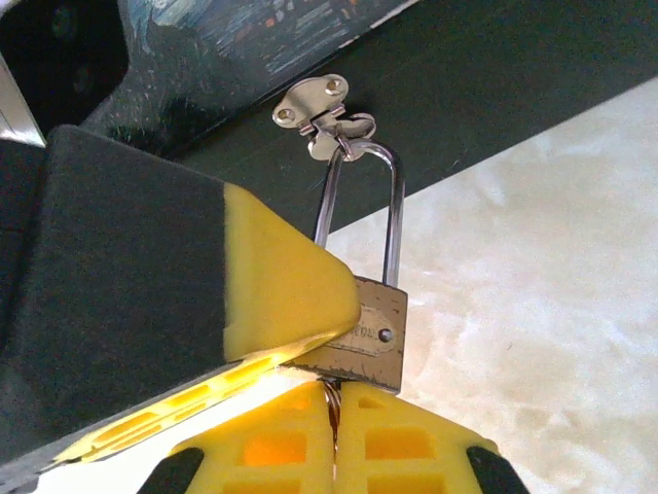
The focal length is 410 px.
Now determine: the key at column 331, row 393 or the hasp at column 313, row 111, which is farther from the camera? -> the hasp
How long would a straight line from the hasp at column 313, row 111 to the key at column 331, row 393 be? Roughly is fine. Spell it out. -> eight centimetres
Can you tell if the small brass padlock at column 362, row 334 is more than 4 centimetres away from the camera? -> yes
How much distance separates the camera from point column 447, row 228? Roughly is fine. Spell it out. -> sixteen centimetres
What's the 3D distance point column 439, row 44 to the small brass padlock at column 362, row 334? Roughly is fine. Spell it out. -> eight centimetres
